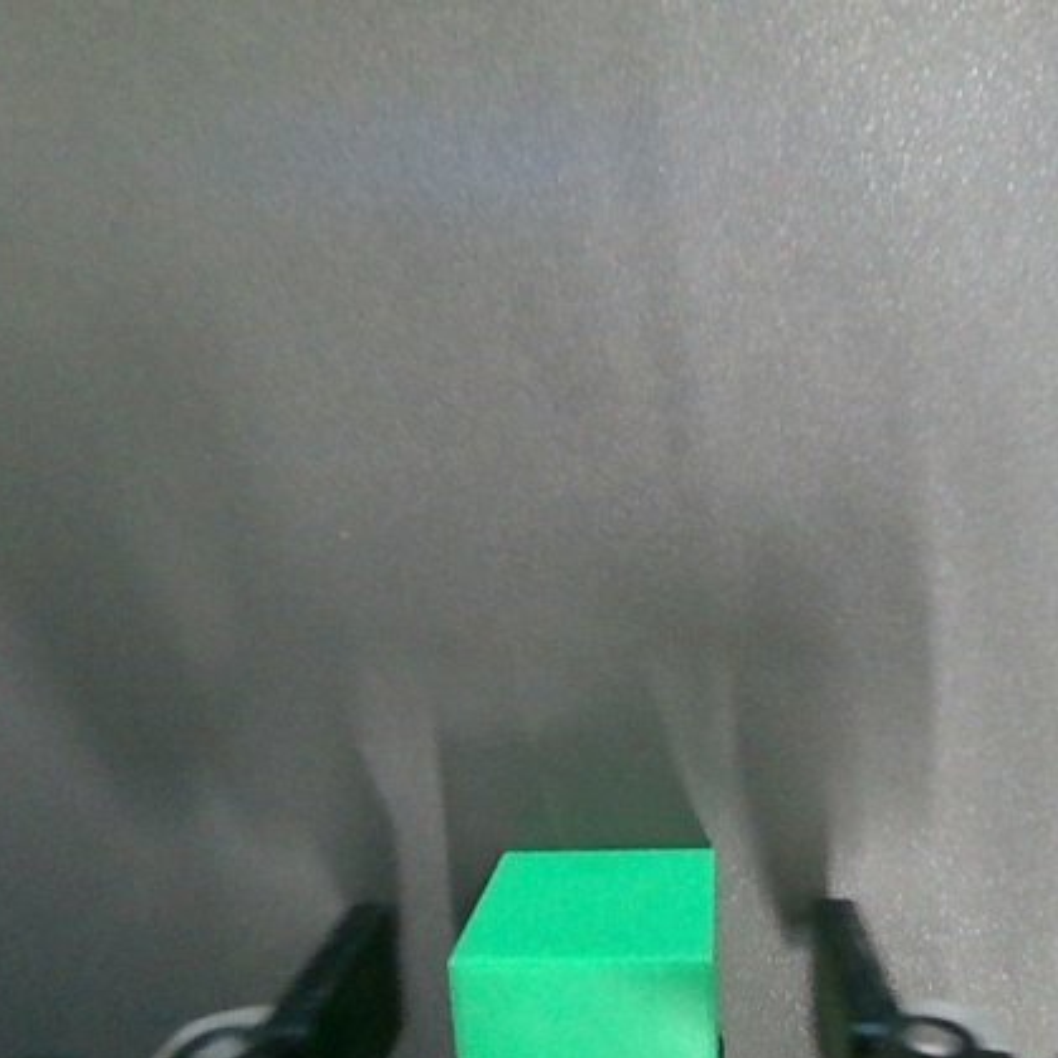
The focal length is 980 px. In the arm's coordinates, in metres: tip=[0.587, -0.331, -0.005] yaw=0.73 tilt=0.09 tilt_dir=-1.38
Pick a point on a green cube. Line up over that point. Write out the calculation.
Green cube: at (592, 1018)
Spot straight below the gripper: (605, 986)
Offset right in the image ~ 0.003 m
Offset up in the image ~ 0.017 m (as if seen from straight overhead; perspective puts the point's pixel below the landing spot)
Image right, in the arm's axes = (cos(yaw), sin(yaw)) = (cos(0.73), sin(0.73)) = (0.745, 0.667)
Image up, in the arm's axes = (-sin(yaw), cos(yaw)) = (-0.667, 0.745)
Move = offset right * image right + offset up * image up = 0.003 * (0.745, 0.667) + 0.017 * (-0.667, 0.745) = (-0.009, 0.015) m
Target = tip + move = (0.587, -0.331) + (-0.009, 0.015) = (0.578, -0.316) m
Distance to move = sqrt((-0.009)**2 + 0.015**2) = 0.017 m
Lined up to begin with (within 0.02 m)? 0.017 < 0.02, so yes
